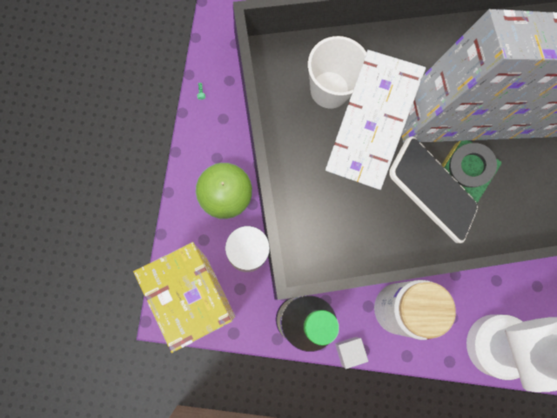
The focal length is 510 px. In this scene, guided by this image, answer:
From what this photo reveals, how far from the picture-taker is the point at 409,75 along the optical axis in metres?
0.62

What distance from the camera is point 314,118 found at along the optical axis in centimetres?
74.2

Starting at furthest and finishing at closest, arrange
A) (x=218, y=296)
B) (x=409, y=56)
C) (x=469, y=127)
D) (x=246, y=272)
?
(x=409, y=56) > (x=246, y=272) > (x=469, y=127) > (x=218, y=296)

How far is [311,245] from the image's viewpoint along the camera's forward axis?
0.71 m

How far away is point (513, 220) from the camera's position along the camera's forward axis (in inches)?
28.85

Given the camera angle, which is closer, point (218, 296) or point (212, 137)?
point (218, 296)

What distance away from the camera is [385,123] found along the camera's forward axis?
63.4 cm

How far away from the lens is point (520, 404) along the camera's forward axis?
1449 mm

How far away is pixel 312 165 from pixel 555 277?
14.91 inches

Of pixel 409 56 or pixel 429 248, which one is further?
pixel 409 56

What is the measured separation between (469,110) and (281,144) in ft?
0.85

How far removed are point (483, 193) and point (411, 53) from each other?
23.5 cm

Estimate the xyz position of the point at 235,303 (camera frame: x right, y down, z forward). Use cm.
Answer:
(-5.8, 12.8, 69.1)

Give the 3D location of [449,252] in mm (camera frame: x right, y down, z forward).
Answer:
(240, 62, 719)

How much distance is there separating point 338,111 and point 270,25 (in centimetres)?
15.7

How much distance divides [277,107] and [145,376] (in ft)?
3.17

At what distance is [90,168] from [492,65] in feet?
4.10

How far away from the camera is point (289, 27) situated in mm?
752

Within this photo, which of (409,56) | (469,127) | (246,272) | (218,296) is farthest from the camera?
(409,56)

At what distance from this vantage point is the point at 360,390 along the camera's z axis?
1.43 meters

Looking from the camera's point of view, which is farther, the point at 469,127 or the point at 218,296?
the point at 469,127

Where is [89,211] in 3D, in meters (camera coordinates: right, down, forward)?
(-0.545, 0.006, 1.472)

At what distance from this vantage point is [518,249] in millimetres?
726
